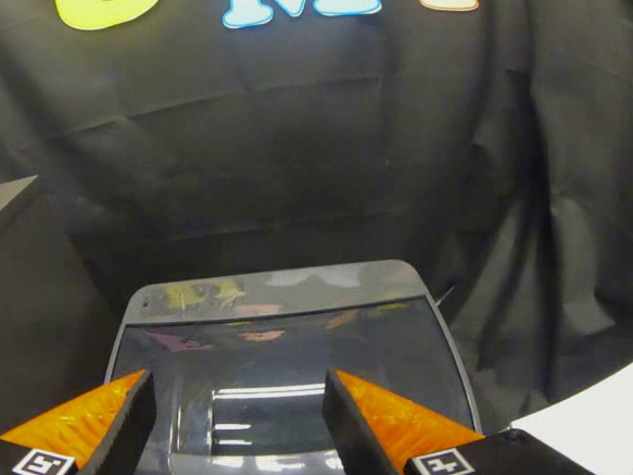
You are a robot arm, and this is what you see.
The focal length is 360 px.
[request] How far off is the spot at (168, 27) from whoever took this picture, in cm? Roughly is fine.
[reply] Depth: 63 cm.
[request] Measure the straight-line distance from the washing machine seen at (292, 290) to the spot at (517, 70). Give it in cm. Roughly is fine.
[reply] Best guess: 89 cm.
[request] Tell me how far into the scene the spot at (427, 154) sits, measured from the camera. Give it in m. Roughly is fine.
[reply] It's 0.88 m away.
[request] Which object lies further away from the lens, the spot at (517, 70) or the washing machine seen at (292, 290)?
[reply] The spot at (517, 70) is further away.
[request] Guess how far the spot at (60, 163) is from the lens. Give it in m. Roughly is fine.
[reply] That's 0.71 m.
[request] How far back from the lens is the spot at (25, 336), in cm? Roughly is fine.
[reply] Its depth is about 21 cm.
